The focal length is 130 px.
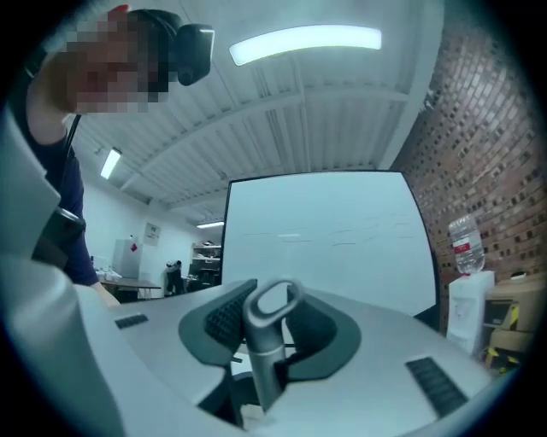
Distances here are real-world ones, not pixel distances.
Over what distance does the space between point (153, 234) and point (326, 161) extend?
4683 millimetres

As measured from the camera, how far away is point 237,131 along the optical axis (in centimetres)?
163.8

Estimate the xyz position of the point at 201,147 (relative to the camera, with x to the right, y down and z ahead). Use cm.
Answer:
(-116.9, -111.6, 180.7)

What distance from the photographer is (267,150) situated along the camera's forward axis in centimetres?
200.1

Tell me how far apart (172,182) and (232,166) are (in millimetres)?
1619

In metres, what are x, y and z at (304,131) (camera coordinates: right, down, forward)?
(0.460, -1.200, 1.632)

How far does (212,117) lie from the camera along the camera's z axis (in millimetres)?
1382

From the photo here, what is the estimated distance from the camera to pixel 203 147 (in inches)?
71.50

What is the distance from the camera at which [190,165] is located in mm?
2134

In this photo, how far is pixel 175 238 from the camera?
355.2cm

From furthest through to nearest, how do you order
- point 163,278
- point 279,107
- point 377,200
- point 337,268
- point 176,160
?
point 163,278
point 176,160
point 279,107
point 377,200
point 337,268

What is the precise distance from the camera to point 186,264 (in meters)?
3.74

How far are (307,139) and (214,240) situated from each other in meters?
4.50

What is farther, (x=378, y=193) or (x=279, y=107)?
(x=279, y=107)

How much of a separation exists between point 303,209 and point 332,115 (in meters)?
1.61

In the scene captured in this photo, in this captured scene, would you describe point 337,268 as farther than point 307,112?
No

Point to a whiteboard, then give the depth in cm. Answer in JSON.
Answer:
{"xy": [325, 239], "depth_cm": 59.0}

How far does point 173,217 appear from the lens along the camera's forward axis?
3.62 m
